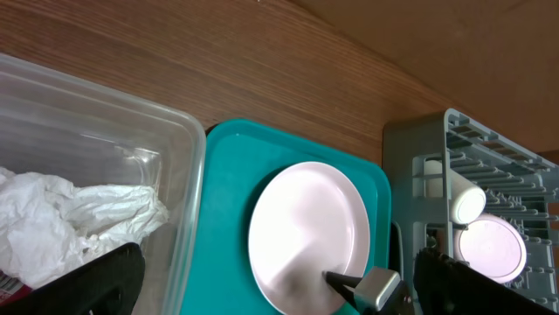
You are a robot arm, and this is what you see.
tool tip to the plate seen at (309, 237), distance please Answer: 28.2 cm
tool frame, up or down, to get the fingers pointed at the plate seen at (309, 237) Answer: down
